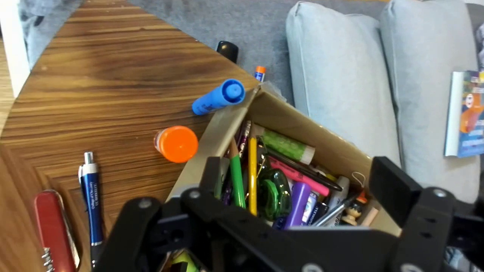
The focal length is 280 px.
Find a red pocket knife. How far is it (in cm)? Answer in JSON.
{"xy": [55, 230], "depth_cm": 25.1}
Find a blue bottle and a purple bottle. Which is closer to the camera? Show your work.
Blue bottle: pixel (217, 98), depth ~ 20.9 cm
Purple bottle: pixel (298, 202), depth ~ 27.1 cm
Depths: 20.9 < 27.1
Closer to the camera: blue bottle
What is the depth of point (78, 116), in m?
0.266
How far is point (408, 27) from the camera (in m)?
0.704
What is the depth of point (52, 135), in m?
0.260
